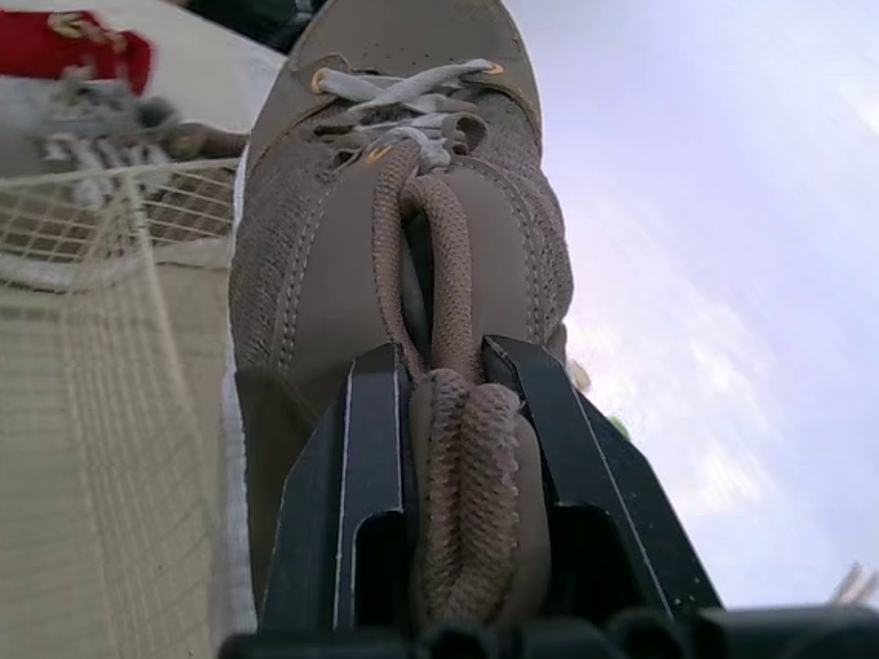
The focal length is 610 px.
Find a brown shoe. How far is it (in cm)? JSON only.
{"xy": [404, 223], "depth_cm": 10.3}
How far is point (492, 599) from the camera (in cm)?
6.1
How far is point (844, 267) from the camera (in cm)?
71.4
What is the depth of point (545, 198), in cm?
12.8
